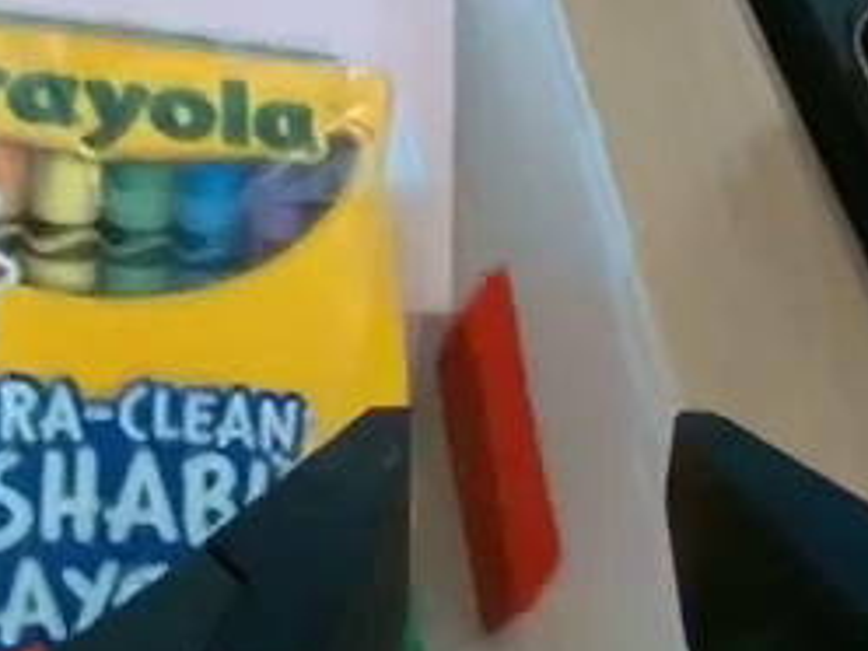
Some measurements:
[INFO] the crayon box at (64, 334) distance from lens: 12cm.
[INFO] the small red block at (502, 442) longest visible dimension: 4cm.
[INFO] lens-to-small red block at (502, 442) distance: 16cm.
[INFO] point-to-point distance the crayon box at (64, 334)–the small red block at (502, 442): 6cm.
